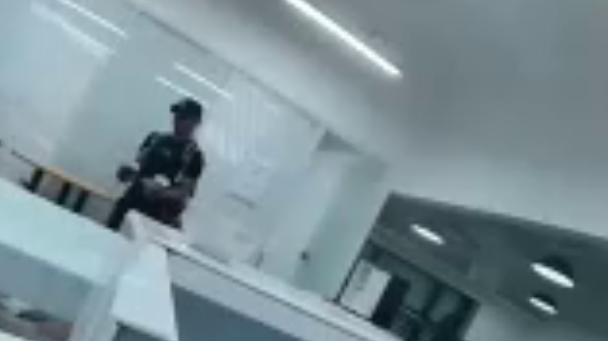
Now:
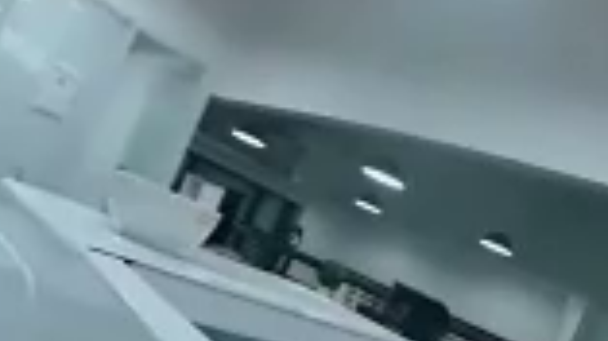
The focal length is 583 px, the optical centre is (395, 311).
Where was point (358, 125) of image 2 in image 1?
[526, 222]
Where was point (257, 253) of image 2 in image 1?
[424, 339]
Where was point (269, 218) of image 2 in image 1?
[443, 311]
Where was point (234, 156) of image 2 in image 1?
[415, 251]
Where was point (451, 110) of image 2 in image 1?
out of view
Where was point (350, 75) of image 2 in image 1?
[517, 173]
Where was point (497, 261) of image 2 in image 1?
out of view
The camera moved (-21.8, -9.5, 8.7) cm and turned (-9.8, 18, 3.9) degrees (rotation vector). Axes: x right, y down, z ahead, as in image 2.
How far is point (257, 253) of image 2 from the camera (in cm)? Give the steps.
In image 1: (424, 339)
Lens distortion: small
Without the rotation = (424, 339) rotated by (9.8, -18, -3.9) degrees = (235, 242)
Shift in x = 235 - 257 = -22 px
Pixels from centre = 235 - 395 = -160 px
Depth = (focal length * move right - pixels from centre * move ahead) / shift = (583 * (-21.8) - (-160) * 8.7) / (-22) = (-12709.4 - (-1392)) / (-22) = -11317.4 / (-22) = 514.4 cm
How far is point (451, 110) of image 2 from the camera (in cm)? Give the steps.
In image 1: out of view, so can't triangulate
Depth: about 409.0 cm
